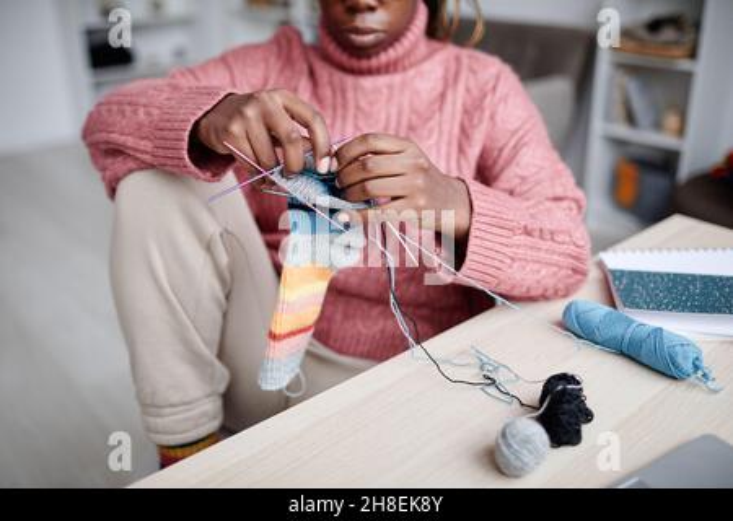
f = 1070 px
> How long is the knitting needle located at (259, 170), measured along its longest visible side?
0.18 meters.
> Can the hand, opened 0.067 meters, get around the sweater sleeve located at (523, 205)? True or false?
False.
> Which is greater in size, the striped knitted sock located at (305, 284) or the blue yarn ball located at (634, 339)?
The striped knitted sock.
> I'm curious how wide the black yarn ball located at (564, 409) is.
0.06 meters.
